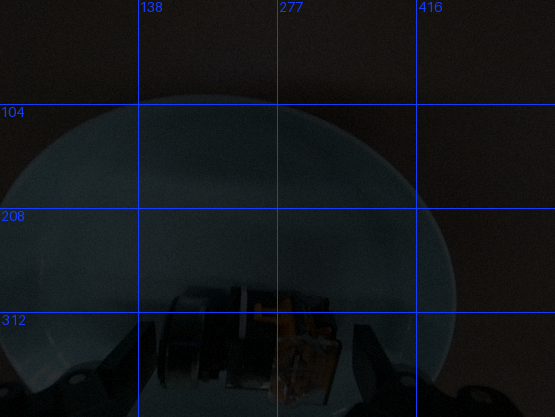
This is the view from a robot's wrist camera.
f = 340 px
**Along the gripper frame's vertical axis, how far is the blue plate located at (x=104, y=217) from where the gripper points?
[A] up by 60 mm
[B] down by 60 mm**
A

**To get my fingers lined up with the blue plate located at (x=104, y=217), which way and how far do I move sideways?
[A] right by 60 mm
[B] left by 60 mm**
B

